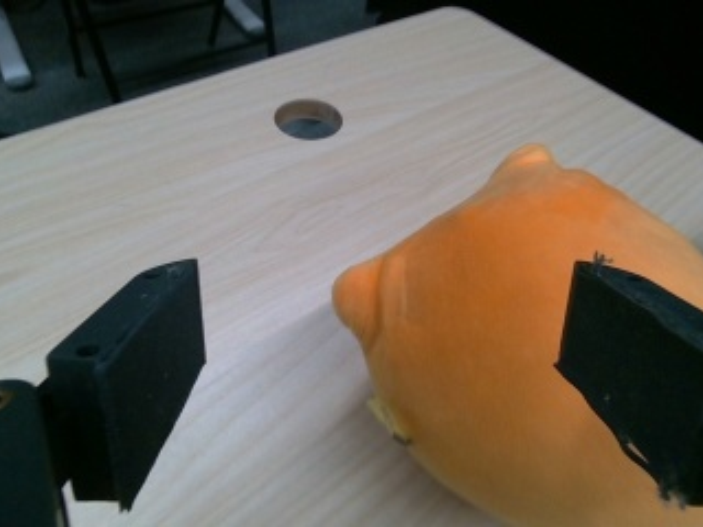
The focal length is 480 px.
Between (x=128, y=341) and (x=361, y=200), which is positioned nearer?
(x=128, y=341)

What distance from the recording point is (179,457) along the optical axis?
0.197m

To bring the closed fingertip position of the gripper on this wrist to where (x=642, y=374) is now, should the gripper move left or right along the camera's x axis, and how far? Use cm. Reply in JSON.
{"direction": "right", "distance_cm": 3.8}

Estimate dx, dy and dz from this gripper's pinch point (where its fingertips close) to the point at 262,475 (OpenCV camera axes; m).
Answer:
(-0.044, 0.080, 0.083)

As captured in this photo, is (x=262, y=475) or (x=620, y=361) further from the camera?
(x=262, y=475)

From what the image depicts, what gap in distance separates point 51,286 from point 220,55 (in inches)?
51.77

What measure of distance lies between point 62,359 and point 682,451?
86 mm

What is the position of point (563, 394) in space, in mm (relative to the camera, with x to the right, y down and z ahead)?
(54, 33, 121)

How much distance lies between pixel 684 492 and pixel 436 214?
24.4 cm

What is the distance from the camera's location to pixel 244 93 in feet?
1.195

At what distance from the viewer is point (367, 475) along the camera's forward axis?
201 millimetres

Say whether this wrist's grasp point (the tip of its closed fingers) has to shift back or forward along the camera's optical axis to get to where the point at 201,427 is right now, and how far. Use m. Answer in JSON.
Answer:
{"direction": "forward", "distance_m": 0.092}

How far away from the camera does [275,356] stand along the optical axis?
0.755 feet

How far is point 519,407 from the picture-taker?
5.31 inches

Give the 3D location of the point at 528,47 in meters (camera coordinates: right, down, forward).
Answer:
(0.167, -0.205, 0.452)

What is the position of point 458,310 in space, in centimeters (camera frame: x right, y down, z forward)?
(3.2, 1.4, 14.4)

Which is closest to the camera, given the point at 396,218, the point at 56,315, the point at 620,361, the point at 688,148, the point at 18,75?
the point at 620,361

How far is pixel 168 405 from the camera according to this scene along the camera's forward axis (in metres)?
0.083

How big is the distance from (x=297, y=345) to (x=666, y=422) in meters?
0.181

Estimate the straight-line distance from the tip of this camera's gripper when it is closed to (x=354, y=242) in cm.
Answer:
16.7

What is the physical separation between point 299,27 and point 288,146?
1483mm

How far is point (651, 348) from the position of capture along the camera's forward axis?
7.3 centimetres

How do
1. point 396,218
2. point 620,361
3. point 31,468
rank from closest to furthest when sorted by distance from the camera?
point 31,468 → point 620,361 → point 396,218

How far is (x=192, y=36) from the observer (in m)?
1.433

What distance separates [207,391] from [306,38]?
1.582 m

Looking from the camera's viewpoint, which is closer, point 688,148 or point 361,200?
point 361,200

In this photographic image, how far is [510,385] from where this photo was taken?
13.5 cm
